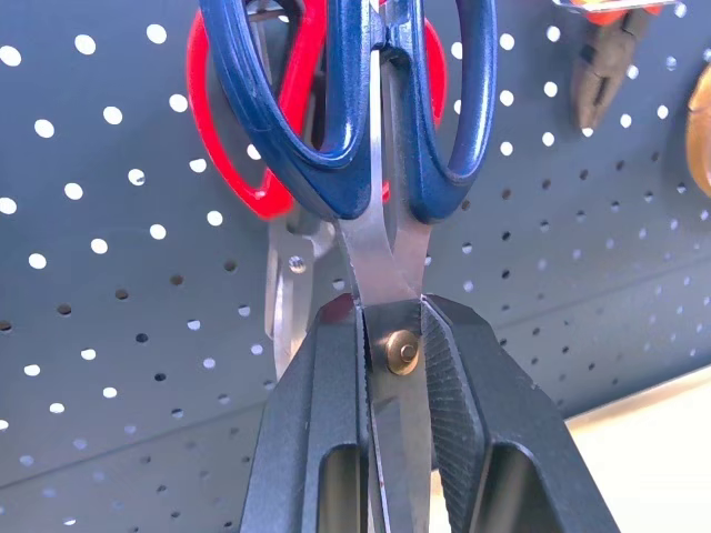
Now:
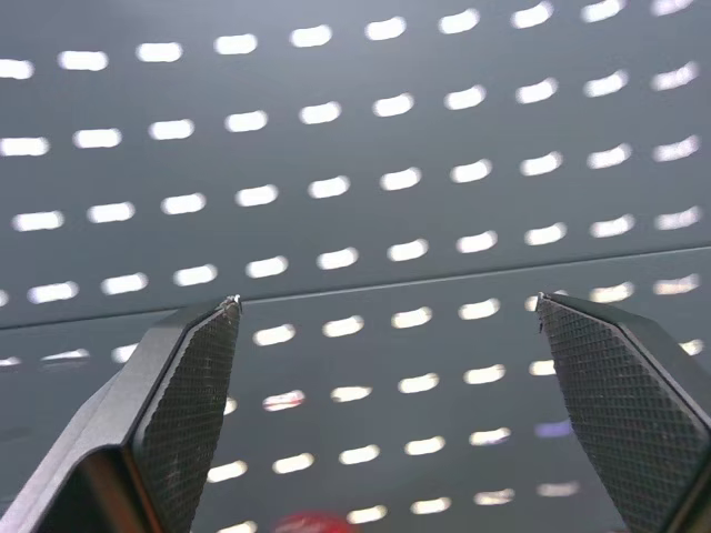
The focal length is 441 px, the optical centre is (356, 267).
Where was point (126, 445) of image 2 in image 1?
on the gripper
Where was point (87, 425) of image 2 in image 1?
on the gripper
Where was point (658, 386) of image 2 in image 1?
on the gripper
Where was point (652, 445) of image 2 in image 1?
on the gripper
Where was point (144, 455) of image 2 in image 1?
on the gripper
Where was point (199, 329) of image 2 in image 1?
on the gripper
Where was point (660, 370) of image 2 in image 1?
on the gripper
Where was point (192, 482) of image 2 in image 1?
on the gripper
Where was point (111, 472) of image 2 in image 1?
on the gripper
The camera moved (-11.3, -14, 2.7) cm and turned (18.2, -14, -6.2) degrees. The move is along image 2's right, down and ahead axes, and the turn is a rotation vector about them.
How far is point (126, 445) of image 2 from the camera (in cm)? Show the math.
In image 1: it moves with the camera, so can't triangulate
Estimated depth ≈ 5.7 cm
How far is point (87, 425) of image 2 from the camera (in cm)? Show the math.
In image 1: it moves with the camera, so can't triangulate
Estimated depth ≈ 5.9 cm
